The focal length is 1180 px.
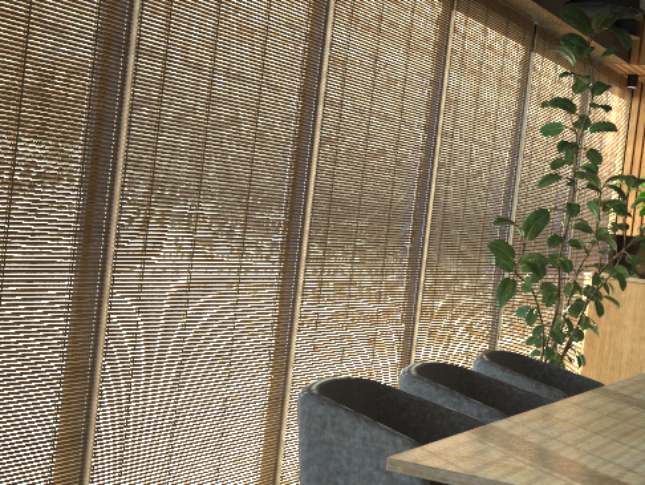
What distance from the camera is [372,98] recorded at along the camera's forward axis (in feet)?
20.6

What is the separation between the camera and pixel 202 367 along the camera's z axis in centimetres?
520

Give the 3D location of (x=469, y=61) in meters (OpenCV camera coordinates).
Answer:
(0.92, -1.13, 7.36)

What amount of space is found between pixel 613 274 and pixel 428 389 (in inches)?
159

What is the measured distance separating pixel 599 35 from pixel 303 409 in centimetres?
546

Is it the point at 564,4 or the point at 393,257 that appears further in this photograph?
the point at 564,4

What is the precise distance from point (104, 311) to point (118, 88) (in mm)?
851

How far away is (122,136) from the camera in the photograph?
15.0 ft

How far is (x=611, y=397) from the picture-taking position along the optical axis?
16.6ft

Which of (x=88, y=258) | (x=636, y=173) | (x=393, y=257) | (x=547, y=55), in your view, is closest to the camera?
(x=88, y=258)

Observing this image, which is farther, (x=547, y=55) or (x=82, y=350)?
(x=547, y=55)

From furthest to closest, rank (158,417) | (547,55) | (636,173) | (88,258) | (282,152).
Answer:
(636,173) > (547,55) > (282,152) > (158,417) > (88,258)

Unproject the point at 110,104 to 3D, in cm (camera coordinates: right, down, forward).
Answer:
(-78, -51, 447)

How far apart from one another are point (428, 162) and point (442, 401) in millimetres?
2253

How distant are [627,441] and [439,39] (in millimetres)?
3498

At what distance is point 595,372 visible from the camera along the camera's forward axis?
33.8 ft

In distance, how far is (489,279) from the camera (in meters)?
8.12

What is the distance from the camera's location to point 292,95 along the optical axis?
18.3ft

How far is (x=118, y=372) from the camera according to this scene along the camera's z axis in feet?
15.4

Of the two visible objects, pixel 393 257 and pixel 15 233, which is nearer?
pixel 15 233

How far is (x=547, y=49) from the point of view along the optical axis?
27.7ft

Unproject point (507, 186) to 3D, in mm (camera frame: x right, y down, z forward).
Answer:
(1304, -394, 8224)

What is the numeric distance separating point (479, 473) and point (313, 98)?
2916 mm
